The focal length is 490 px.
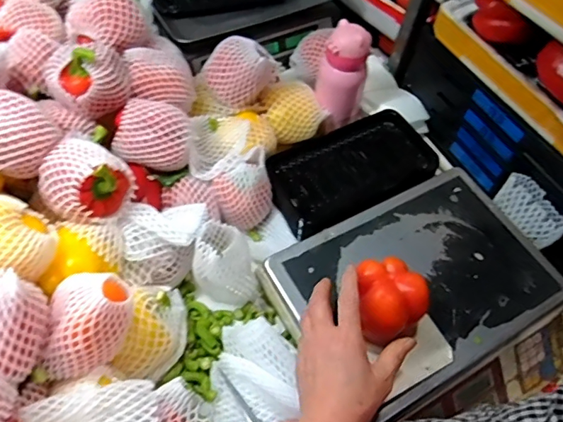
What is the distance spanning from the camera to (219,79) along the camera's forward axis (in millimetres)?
727

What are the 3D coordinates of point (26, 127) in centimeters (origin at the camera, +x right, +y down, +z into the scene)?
(-28.0, -9.2, 53.6)

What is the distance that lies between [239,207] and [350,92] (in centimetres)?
25.9

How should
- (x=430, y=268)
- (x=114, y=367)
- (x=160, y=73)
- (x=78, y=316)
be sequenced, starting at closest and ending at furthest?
1. (x=78, y=316)
2. (x=114, y=367)
3. (x=430, y=268)
4. (x=160, y=73)

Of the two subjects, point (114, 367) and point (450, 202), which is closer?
point (114, 367)

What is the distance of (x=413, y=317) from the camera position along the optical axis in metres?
0.519

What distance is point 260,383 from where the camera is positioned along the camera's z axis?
0.564 metres

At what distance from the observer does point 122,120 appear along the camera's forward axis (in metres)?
0.638

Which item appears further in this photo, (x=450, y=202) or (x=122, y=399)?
(x=450, y=202)

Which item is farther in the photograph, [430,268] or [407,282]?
[430,268]

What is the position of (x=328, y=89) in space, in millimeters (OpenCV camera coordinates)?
(74, -192, 767)

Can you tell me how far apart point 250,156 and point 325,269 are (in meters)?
0.202

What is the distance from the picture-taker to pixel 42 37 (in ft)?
2.193

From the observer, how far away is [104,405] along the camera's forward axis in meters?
0.476

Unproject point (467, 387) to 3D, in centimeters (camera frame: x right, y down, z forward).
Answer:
(22.3, 21.2, 58.0)

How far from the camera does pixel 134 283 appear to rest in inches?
23.63

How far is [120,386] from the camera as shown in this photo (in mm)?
487

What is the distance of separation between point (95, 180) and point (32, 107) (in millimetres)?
113

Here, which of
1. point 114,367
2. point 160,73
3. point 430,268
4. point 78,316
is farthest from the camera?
point 160,73

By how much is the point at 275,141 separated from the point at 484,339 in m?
0.407

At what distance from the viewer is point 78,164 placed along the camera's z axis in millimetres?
541

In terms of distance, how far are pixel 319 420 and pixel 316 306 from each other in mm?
111

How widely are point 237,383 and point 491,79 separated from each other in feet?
1.746
